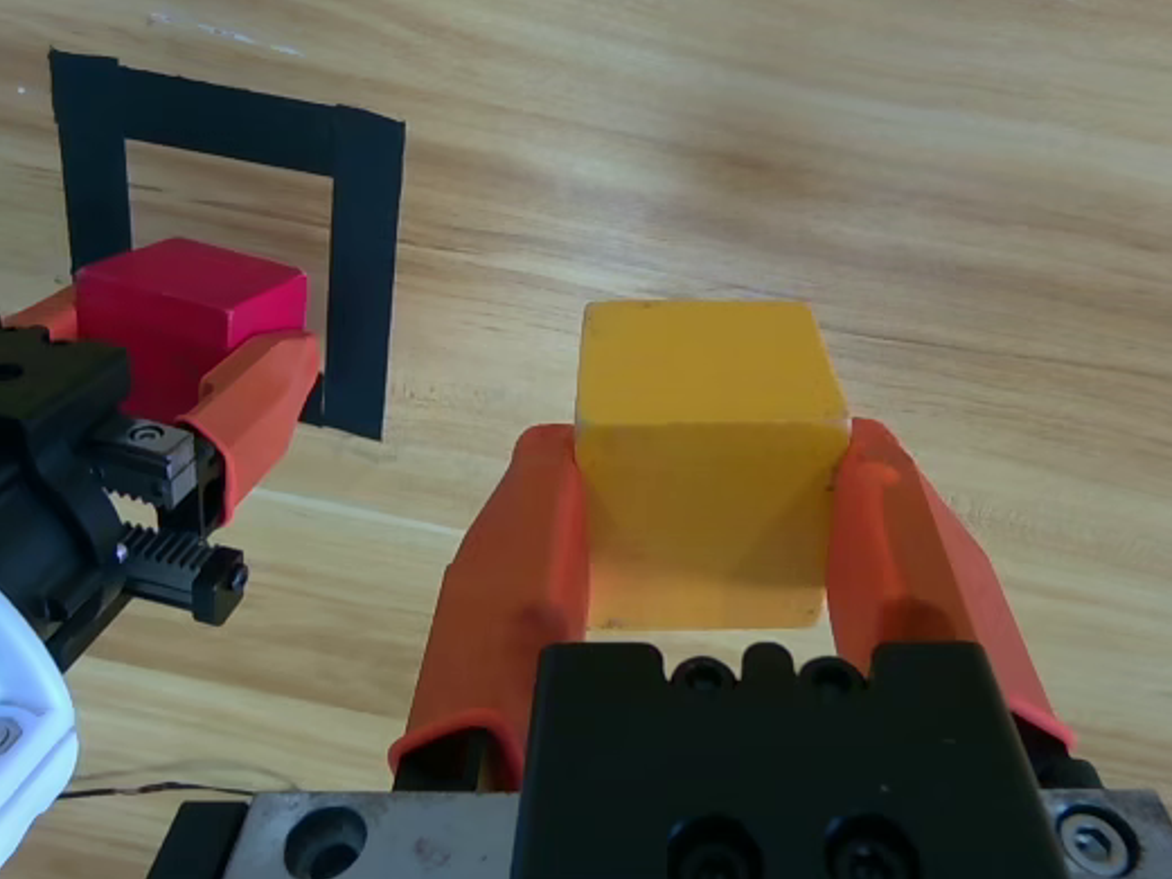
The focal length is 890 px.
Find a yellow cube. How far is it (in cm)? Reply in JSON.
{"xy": [715, 429], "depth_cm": 12.7}
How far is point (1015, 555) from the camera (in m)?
0.289
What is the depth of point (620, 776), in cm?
7.0
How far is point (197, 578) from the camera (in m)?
0.183
